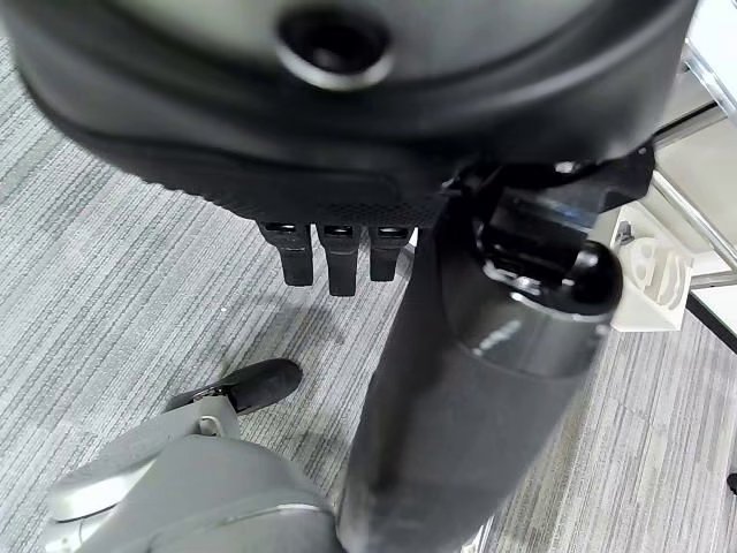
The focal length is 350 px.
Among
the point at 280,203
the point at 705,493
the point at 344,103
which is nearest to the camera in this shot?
the point at 344,103

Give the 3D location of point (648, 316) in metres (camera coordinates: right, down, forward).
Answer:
(0.631, 0.063, 0.839)

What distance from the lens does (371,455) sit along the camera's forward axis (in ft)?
0.311

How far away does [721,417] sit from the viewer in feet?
3.306

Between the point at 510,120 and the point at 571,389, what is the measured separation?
0.174 feet

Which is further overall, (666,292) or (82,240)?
(666,292)

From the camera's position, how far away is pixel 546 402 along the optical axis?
0.070 meters

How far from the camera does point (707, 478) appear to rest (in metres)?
0.960

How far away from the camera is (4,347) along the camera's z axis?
0.481 m

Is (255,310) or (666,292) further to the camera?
(666,292)

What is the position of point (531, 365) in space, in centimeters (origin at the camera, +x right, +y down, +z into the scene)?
(2.8, 1.4, 6.6)

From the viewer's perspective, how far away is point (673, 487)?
35.71 inches

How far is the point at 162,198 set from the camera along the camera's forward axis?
0.568 m

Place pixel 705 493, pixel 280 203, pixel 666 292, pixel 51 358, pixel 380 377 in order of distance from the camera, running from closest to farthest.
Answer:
1. pixel 280 203
2. pixel 380 377
3. pixel 51 358
4. pixel 666 292
5. pixel 705 493

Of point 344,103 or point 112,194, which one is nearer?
point 344,103

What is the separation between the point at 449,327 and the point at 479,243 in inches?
0.69

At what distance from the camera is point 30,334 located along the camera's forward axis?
49.3 centimetres

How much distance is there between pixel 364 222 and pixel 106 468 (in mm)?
284

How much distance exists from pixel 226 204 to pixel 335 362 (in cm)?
58.7

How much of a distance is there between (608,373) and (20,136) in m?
1.234

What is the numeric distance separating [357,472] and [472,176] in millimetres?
87

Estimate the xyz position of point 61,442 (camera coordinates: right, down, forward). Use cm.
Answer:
(-46.1, 21.8, 49.2)

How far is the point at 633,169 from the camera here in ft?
0.220
